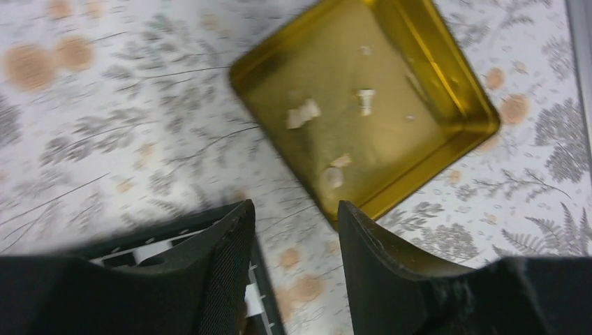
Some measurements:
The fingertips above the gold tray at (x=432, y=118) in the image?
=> No.
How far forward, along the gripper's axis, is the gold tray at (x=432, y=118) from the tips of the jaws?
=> The remaining forward travel before the fingers are even with the gold tray is 0.147 meters.
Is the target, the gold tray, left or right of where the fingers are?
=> Relative to the end effector, the gold tray falls on the right.
